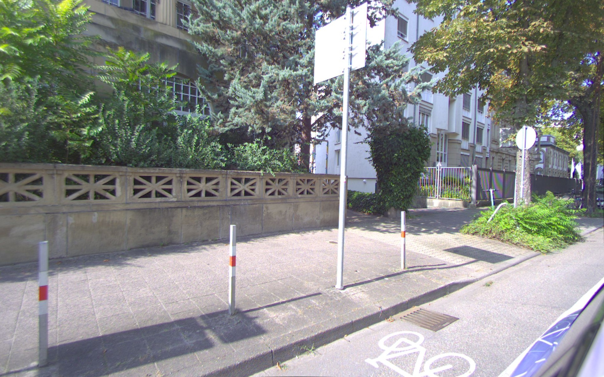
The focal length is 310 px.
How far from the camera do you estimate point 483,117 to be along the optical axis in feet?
108

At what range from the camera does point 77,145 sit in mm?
4927

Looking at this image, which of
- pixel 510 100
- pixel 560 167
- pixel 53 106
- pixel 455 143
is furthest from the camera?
pixel 560 167

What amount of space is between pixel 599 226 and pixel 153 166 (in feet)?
47.8

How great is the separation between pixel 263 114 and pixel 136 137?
259 centimetres

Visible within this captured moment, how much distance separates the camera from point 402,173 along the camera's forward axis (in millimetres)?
10297

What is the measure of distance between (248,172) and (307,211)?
2.03m

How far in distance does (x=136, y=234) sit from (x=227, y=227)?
174 cm

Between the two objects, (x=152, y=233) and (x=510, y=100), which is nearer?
(x=152, y=233)

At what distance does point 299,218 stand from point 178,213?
3033mm

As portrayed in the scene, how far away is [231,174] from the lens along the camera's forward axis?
6557 millimetres

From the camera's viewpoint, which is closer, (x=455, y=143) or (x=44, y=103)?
(x=44, y=103)

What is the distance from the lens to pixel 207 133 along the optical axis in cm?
761

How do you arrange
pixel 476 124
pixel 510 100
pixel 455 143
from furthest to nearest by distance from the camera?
pixel 476 124 > pixel 455 143 > pixel 510 100

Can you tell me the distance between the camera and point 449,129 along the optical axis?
27737mm

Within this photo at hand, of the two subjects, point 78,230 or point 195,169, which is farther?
point 195,169

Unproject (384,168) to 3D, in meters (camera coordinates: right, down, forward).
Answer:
(2.95, -0.53, 10.66)

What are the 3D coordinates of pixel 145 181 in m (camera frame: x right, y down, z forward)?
(-2.67, -0.05, 5.47)

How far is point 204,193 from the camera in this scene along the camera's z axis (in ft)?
22.8

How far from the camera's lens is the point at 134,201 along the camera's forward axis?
17.5ft

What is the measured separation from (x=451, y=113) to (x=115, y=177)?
1122 inches

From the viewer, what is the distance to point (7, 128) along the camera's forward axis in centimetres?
461

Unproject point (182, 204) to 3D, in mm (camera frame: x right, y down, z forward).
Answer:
(-2175, 360, 5900)
